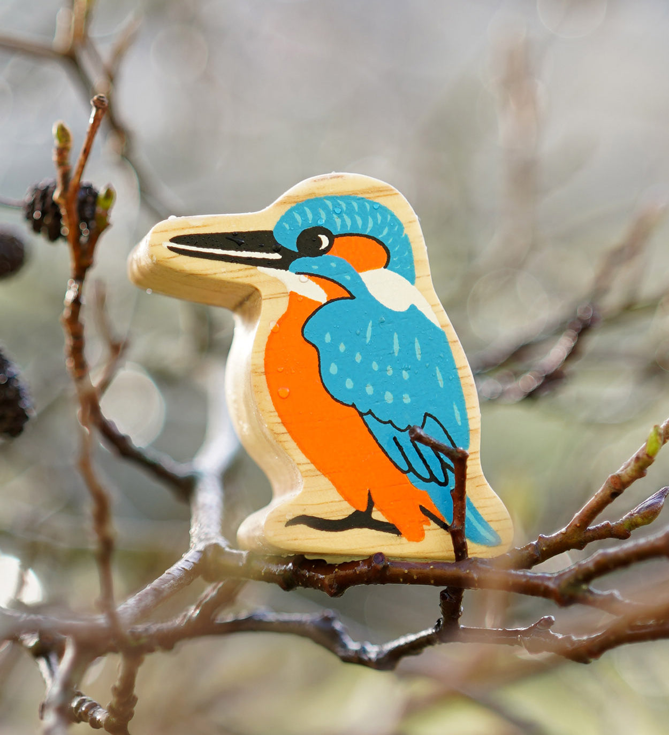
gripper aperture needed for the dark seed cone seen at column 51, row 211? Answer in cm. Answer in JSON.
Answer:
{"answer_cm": 1.3}
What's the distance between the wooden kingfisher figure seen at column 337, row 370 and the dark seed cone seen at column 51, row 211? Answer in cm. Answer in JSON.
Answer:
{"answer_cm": 7.0}
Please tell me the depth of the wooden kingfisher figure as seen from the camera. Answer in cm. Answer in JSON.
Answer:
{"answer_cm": 19.4}
